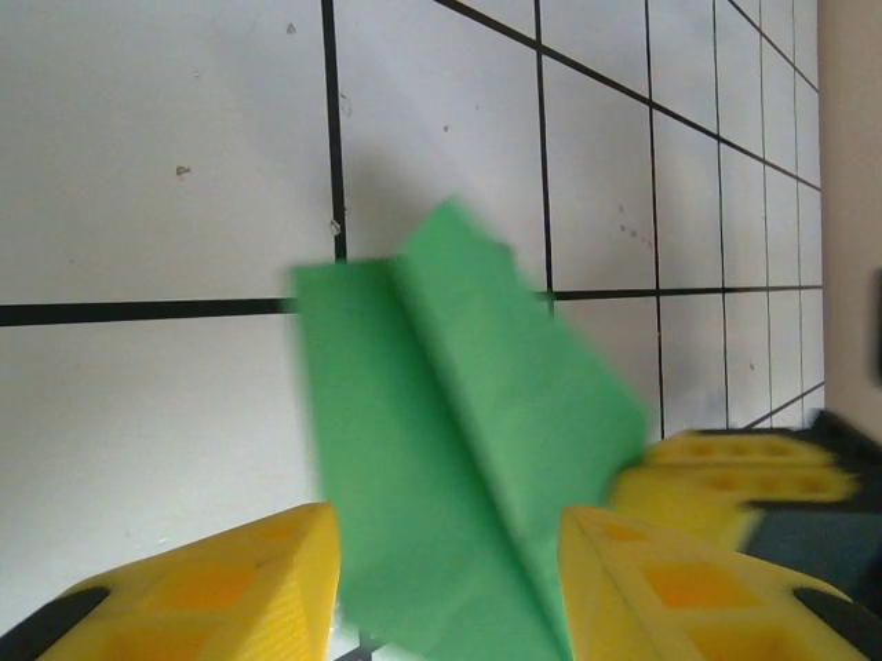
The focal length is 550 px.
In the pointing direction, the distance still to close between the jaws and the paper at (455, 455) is 7 cm.
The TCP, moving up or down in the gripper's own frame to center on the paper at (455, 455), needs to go 4 cm down.
